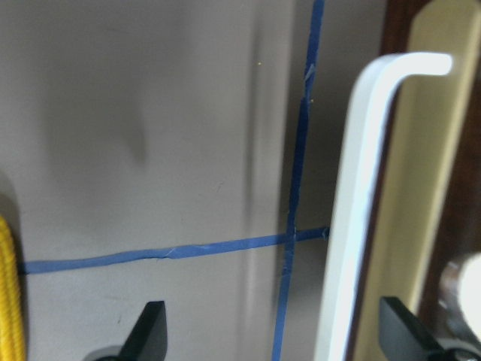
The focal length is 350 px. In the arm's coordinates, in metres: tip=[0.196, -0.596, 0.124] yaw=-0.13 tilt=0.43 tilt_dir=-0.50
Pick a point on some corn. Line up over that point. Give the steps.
Corn: pixel (6, 301)
Spot straight below the gripper: (195, 218)
Gap right in the image ≈ -0.123 m
Gap up in the image ≈ -0.017 m
Image right, in the arm's axes = (cos(yaw), sin(yaw)) = (cos(-0.13), sin(-0.13)) = (0.992, -0.130)
Image up, in the arm's axes = (-sin(yaw), cos(yaw)) = (0.130, 0.992)
Move = gap right × image right + gap up × image up = -0.123 × (0.992, -0.130) + (-0.017) × (0.130, 0.992) = (-0.124, -0.001) m
New position = tip + move = (0.196, -0.596) + (-0.124, -0.001) = (0.072, -0.597) m
Distance to move = √((-0.124)² + (-0.001)²) = 0.124 m
Lined up to begin with (within 0.02 m)? 0.124 ≥ 0.02, so no
